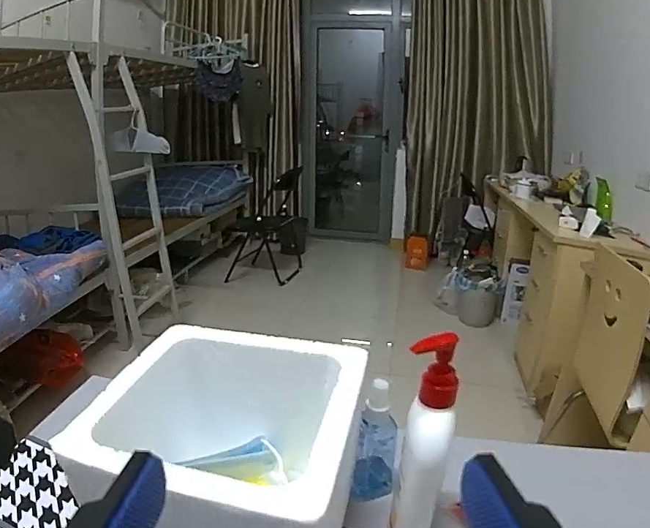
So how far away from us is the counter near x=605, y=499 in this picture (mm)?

364 mm.

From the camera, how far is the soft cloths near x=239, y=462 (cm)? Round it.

35 cm.

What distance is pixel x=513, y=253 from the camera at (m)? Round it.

2.46 m.

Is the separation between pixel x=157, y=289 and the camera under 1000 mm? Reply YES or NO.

NO.

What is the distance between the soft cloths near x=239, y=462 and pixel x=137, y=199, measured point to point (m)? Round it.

3.10 m.

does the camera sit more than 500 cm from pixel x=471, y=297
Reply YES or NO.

NO.

